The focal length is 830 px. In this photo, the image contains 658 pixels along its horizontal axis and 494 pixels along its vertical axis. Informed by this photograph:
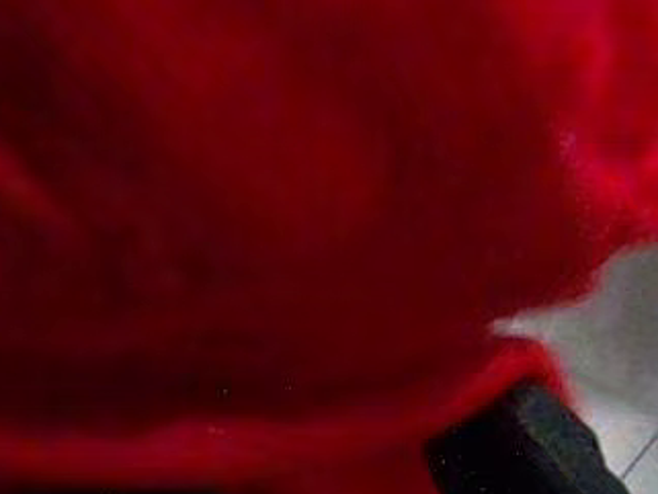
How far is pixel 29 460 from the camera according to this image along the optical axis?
60mm

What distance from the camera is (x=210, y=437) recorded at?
0.210 feet

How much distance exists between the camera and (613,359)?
91.9cm

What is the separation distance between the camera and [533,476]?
0.070 meters

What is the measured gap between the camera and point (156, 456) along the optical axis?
0.204 ft
